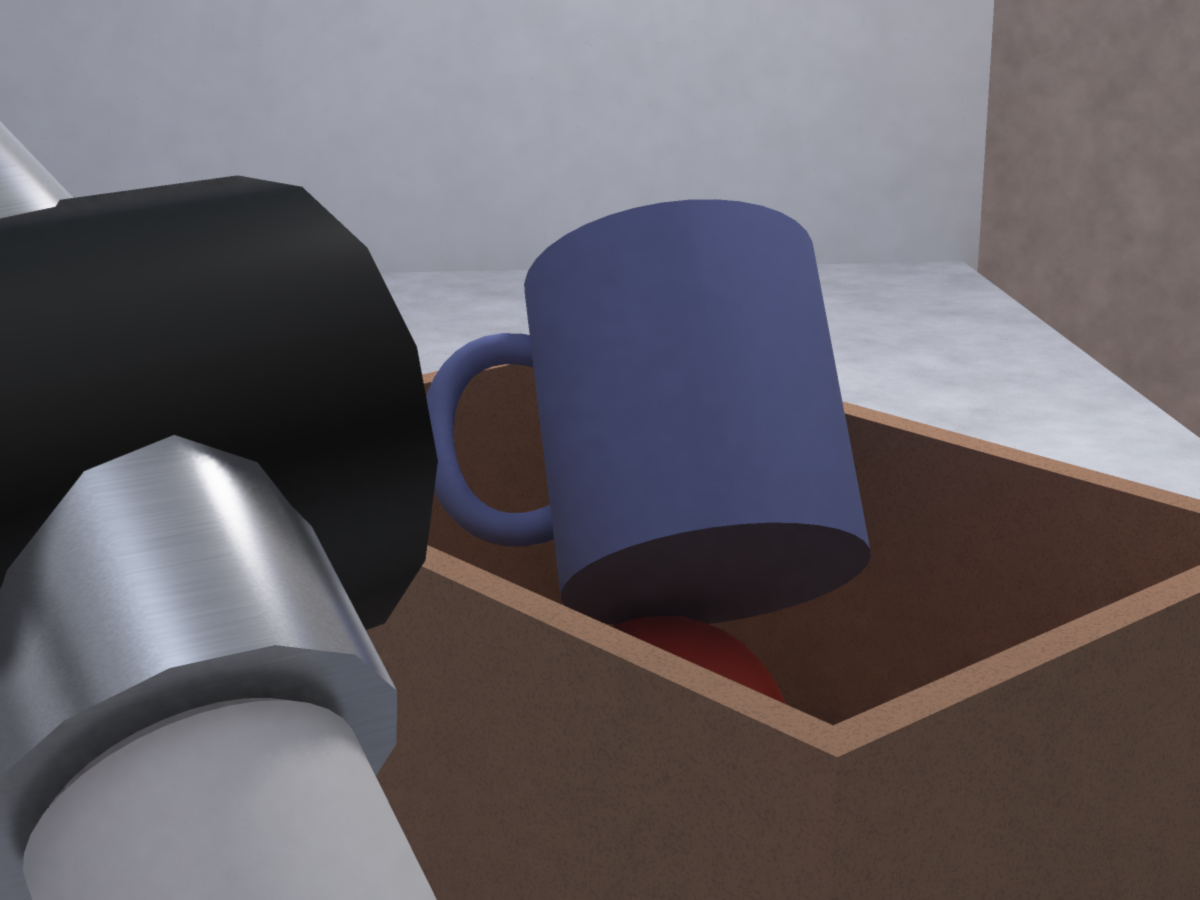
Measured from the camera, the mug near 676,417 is 0.509 m away.
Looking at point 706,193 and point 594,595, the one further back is point 706,193.
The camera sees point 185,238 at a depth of 0.304 m.
